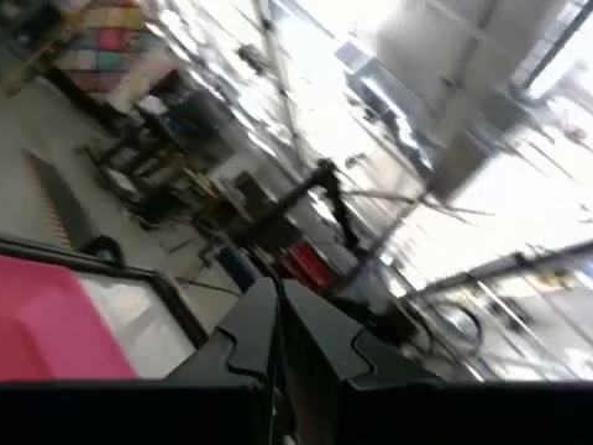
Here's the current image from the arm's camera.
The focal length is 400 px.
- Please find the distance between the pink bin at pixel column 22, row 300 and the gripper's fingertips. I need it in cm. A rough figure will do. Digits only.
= 36
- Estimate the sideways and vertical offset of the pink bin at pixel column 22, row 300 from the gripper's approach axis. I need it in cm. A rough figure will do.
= 22 to the left, 14 down
